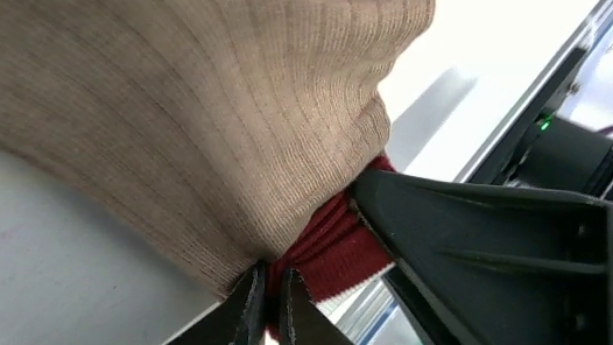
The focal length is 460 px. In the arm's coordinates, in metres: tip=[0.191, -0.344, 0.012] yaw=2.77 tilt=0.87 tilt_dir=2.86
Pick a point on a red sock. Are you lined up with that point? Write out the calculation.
Red sock: at (337, 253)
Spot straight below the gripper: (260, 265)
Offset right in the picture: about 0.018 m
Offset up in the picture: about 0.003 m
Picture right, in the arm's axes = (cos(yaw), sin(yaw)) = (cos(2.77), sin(2.77)) = (-0.932, 0.363)
Picture up, in the arm's axes = (-sin(yaw), cos(yaw)) = (-0.363, -0.932)
Move = offset right * picture right + offset up * picture up = 0.018 * (-0.932, 0.363) + 0.003 * (-0.363, -0.932) = (-0.018, 0.004) m
Target = tip + move = (0.191, -0.344) + (-0.018, 0.004) = (0.173, -0.340) m
Distance to move = sqrt((-0.018)^2 + 0.004^2) = 0.018 m
Lined up (within 0.02 m)? 0.018 < 0.02, so yes
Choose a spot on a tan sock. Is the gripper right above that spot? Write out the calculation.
Tan sock: at (190, 79)
Spot straight below the gripper: (260, 265)
Offset right in the picture: about -0.016 m
Offset up in the picture: about 0.075 m
Picture right, in the arm's axes = (cos(yaw), sin(yaw)) = (cos(2.77), sin(2.77)) = (-0.932, 0.363)
Picture up, in the arm's axes = (-sin(yaw), cos(yaw)) = (-0.363, -0.932)
Move = offset right * picture right + offset up * picture up = -0.016 * (-0.932, 0.363) + 0.075 * (-0.363, -0.932) = (-0.012, -0.076) m
Target = tip + move = (0.191, -0.344) + (-0.012, -0.076) = (0.179, -0.420) m
Distance to move = sqrt((-0.012)^2 + (-0.076)^2) = 0.077 m
Lined up (within 0.02 m)? 0.077 >= 0.02, so no
